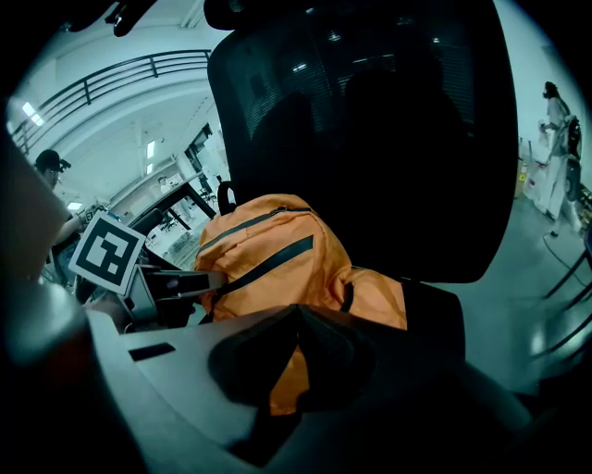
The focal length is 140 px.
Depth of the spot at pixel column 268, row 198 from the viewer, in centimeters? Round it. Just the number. 21
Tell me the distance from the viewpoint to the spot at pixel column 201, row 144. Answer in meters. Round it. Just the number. 3.85
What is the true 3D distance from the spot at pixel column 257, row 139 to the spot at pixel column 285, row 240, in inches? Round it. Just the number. 7
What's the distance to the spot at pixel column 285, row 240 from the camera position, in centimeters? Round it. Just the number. 16
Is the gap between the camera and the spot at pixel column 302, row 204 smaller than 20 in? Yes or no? Yes.
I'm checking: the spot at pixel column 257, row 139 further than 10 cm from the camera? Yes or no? Yes.
